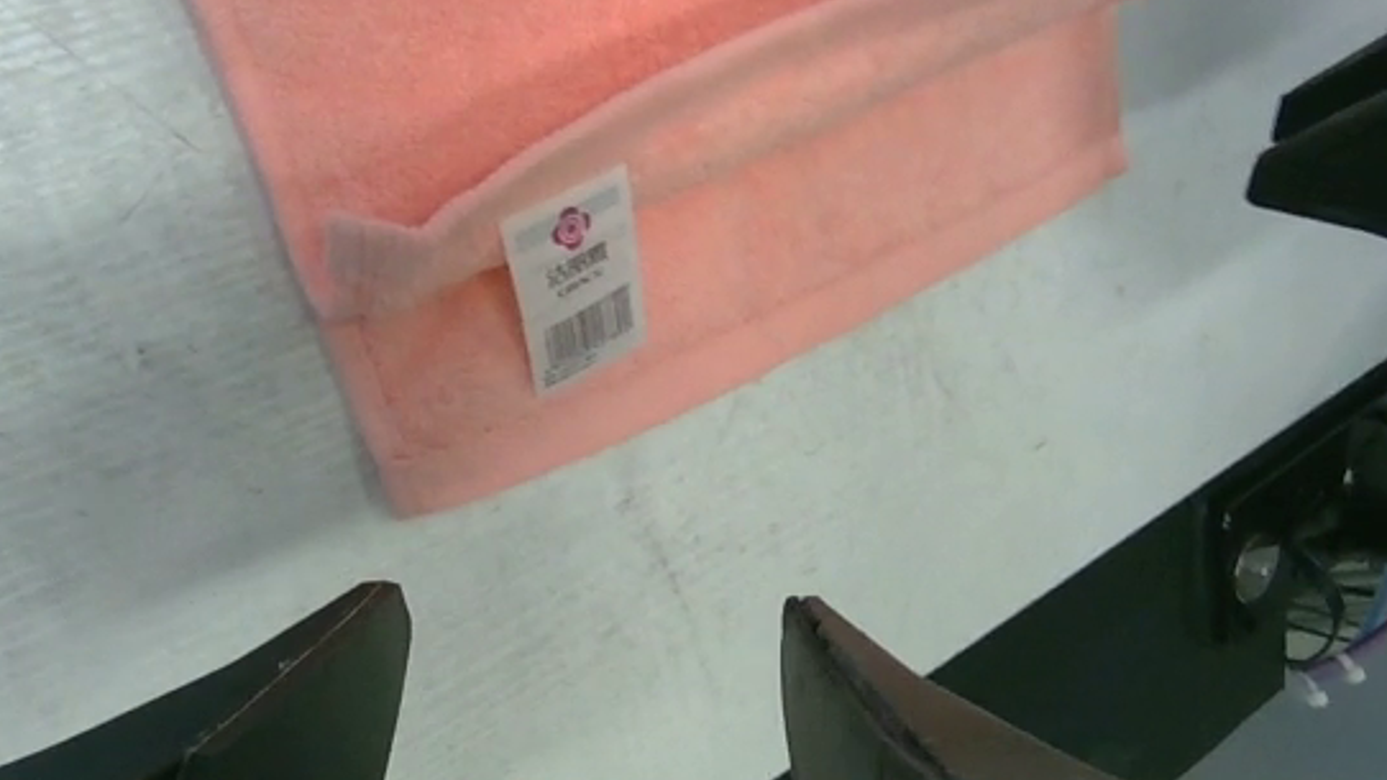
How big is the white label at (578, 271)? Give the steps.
Physical size ≈ 4.0 cm
Edges: (562, 194), (599, 364)
Apparent size = √((599 − 562)² + (364 − 194)²) = 174 px
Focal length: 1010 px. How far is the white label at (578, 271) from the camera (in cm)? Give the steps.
Distance = focal length × physical size / apparent size = 1010 × 4.0 / 174 = 23.2 cm
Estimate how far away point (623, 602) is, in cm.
26.1
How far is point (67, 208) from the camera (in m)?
0.178
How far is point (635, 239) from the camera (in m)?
0.230
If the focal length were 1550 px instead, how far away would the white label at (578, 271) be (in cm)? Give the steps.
Distance = focal length × physical size / apparent size = 1550 × 4.0 / 174 = 35.6 cm
